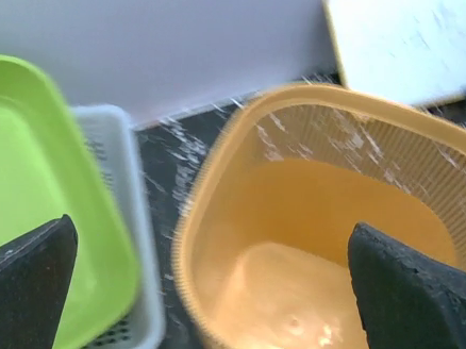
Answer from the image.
| the basket at (329,160) horizontal side vs hand | Right. |
| the basket at (329,160) along-axis offset from the fingertips | 9.2 inches. |
